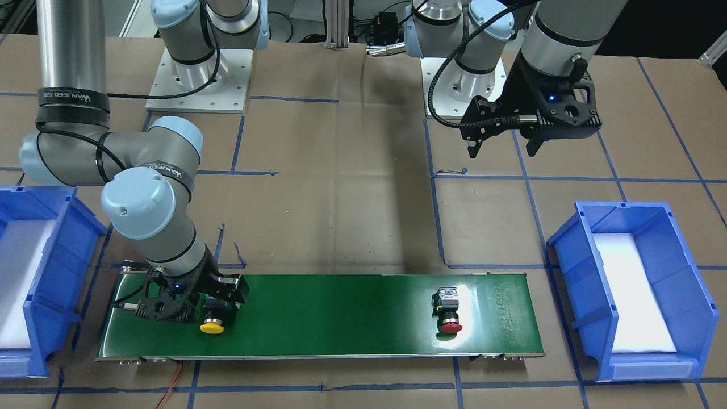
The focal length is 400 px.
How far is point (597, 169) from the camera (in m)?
1.029
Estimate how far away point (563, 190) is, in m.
0.986
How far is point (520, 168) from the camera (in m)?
1.009
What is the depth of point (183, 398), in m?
0.714
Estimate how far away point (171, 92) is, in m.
1.063
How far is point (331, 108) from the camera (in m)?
1.081
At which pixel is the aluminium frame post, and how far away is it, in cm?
(337, 12), 108.9 cm
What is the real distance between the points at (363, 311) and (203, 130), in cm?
64.3
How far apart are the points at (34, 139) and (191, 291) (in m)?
0.285
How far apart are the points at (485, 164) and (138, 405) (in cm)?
90.6
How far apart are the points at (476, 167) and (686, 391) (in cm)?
61.7
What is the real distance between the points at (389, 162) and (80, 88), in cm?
65.0
